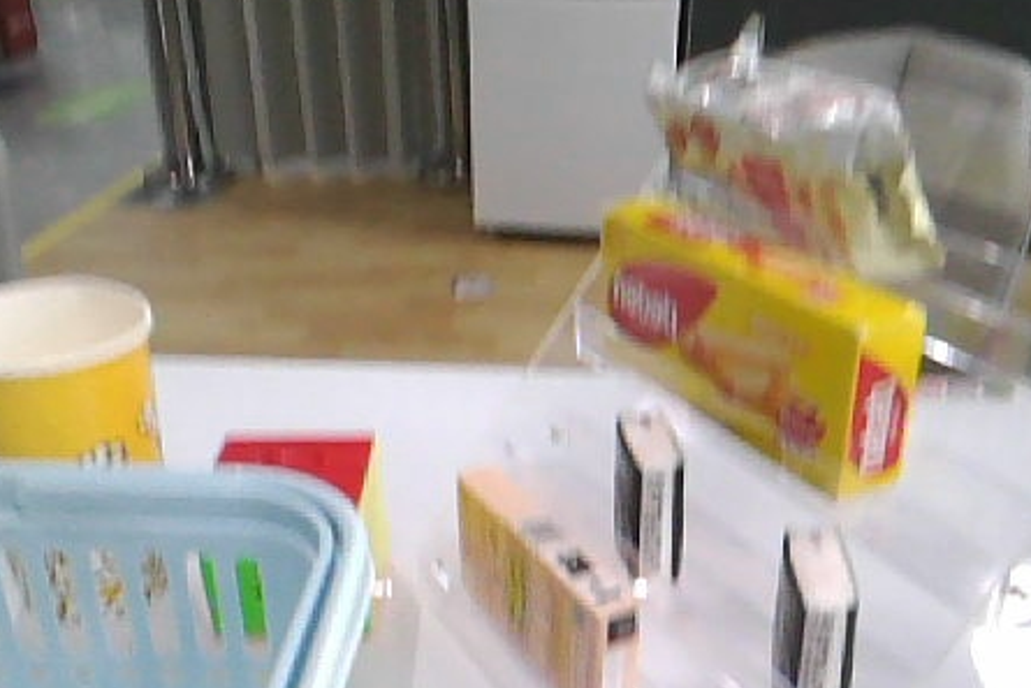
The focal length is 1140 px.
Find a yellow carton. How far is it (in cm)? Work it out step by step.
Pixel: (788, 348)
Edge pixels: (721, 423), (791, 252)
Span in pixels = √((791 − 721)² + (423 − 252)²) = 185 px
Real span ≈ 8.7 cm
Distance from the camera = focal length × real span ÷ span in pixels = 1140 × 8.7 ÷ 185 = 53.6 cm
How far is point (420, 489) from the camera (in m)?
0.79
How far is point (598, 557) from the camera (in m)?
0.57
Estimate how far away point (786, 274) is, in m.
0.51
